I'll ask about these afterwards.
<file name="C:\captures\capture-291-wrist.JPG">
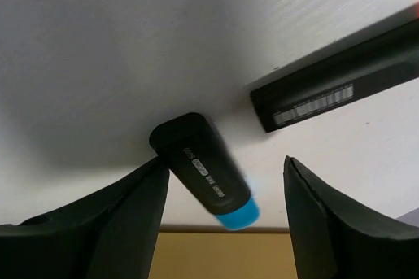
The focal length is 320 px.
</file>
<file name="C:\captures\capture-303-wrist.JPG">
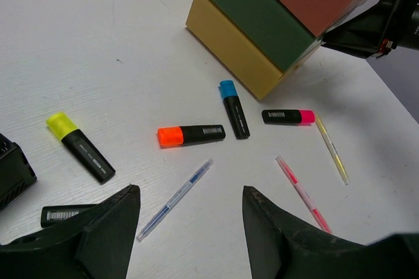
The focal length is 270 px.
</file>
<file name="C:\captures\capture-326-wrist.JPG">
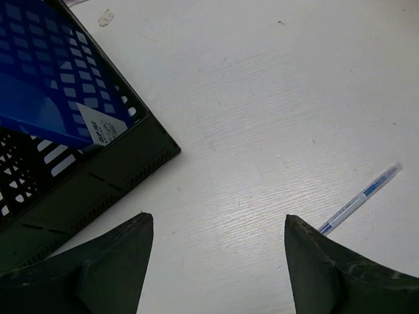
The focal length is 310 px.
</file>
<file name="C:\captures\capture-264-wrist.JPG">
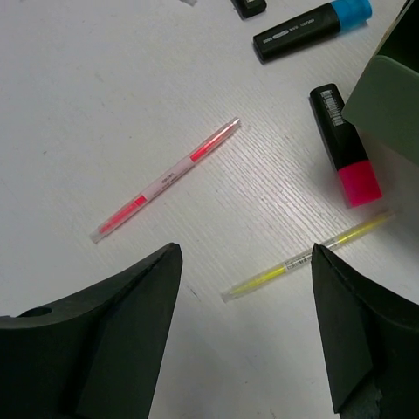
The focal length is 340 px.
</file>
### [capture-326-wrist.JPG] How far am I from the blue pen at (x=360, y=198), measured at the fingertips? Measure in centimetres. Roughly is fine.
23

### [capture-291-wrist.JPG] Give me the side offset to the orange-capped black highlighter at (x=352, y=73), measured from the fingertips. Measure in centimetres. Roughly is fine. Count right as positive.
+5

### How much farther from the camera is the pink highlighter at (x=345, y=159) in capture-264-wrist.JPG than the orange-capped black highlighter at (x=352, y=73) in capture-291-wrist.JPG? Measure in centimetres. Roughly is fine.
16

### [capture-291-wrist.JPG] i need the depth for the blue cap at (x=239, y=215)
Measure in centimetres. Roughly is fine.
18

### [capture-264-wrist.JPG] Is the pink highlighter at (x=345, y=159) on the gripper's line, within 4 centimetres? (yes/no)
no

